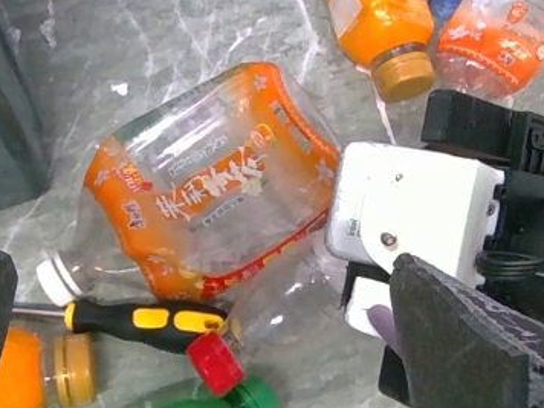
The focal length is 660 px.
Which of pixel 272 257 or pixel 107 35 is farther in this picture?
pixel 107 35

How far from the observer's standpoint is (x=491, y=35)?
17.24 inches

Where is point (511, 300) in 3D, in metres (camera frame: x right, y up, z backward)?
(0.092, -0.037, -0.263)

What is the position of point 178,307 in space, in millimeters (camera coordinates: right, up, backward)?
(-55, -60, -382)

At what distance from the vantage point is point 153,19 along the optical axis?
49.5 cm

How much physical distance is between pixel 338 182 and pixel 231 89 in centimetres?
20.1

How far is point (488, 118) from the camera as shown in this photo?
0.943 feet

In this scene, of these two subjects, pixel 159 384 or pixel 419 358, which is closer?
pixel 419 358

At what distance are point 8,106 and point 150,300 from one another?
143 millimetres

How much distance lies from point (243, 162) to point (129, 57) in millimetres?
146

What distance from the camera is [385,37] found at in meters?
0.445

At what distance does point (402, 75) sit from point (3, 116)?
253 millimetres

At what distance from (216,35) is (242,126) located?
0.118 m

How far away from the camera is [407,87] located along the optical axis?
0.454 meters

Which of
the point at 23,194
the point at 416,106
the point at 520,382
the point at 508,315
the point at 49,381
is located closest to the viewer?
the point at 520,382

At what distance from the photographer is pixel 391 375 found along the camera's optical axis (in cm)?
27.5

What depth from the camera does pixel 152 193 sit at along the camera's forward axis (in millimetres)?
388

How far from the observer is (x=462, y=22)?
44.7 cm

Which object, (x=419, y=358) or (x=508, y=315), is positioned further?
(x=419, y=358)

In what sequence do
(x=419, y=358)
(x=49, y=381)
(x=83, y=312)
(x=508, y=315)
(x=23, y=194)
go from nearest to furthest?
(x=508, y=315)
(x=419, y=358)
(x=49, y=381)
(x=83, y=312)
(x=23, y=194)

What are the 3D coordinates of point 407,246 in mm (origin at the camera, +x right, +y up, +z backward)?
(43, -14, -218)

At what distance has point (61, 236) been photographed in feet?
1.395

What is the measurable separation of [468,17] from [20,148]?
300mm
